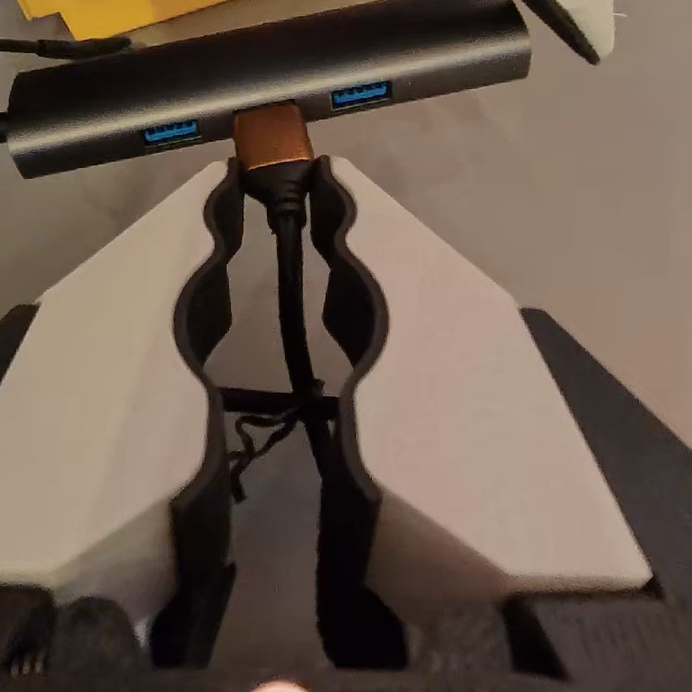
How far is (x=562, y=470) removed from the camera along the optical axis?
0.08 meters

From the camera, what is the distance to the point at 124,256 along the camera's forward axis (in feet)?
0.33

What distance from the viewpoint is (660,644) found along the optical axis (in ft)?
0.22

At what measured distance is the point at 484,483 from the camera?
0.251ft

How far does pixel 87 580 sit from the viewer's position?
2.60 inches

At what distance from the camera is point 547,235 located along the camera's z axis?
25.1cm
